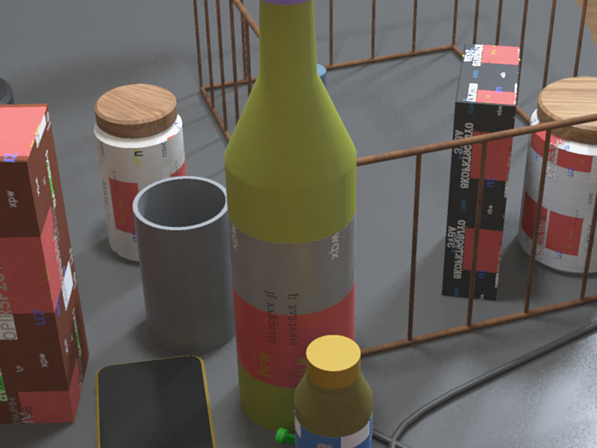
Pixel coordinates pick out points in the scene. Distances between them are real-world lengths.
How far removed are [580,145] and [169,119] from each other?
11.58 inches

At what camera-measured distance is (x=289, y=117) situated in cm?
60.0

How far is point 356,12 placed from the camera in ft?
4.102

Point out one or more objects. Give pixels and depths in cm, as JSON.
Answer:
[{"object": "jar", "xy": [135, 153], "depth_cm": 80.4}, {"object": "mug", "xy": [185, 264], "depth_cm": 73.2}]

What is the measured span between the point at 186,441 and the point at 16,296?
0.139 meters

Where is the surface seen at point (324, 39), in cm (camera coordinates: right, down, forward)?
(2.8, -19.8, 119.4)

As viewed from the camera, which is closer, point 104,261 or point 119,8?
point 104,261

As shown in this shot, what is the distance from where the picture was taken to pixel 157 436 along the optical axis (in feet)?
2.304

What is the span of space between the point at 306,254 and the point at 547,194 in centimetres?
25.8

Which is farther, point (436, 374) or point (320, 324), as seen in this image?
point (436, 374)

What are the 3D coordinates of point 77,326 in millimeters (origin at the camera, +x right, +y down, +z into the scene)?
(-147, 68, 742)

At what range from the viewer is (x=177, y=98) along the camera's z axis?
1.089 m

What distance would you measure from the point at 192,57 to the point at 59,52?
0.470 feet

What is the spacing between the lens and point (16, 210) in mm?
630

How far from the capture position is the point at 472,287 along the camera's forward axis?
0.769 m

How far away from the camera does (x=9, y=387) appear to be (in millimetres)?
706

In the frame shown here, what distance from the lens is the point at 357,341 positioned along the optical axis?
786mm

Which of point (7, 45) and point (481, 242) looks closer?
point (481, 242)
